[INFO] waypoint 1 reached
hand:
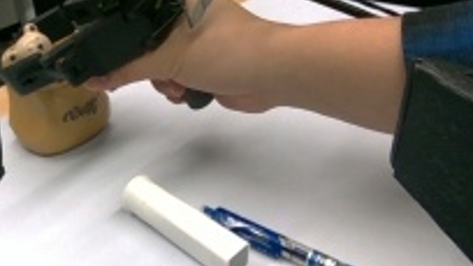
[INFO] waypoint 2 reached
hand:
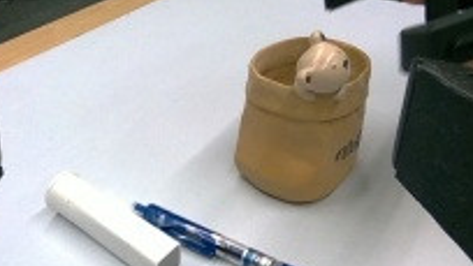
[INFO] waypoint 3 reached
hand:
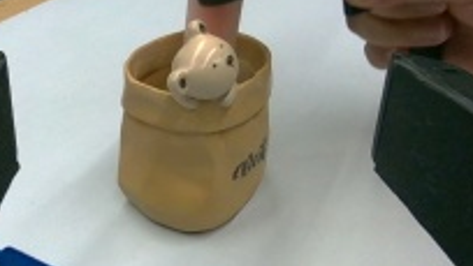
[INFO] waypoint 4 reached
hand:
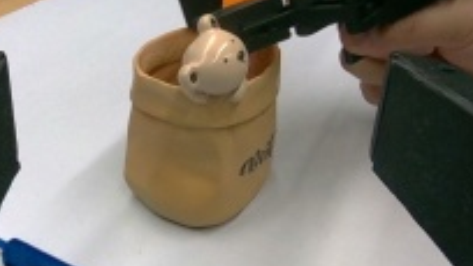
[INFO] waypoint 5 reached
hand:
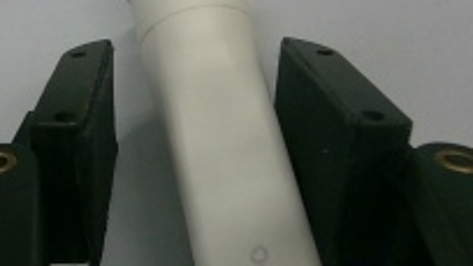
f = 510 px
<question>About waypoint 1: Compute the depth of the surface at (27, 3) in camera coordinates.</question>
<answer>approx. 1.765 metres</answer>
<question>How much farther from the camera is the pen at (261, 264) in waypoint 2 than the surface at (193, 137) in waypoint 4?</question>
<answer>0.044 metres</answer>
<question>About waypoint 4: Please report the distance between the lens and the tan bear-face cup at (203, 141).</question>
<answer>approx. 0.229 metres</answer>
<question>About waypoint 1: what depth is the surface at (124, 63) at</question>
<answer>approx. 0.315 metres</answer>
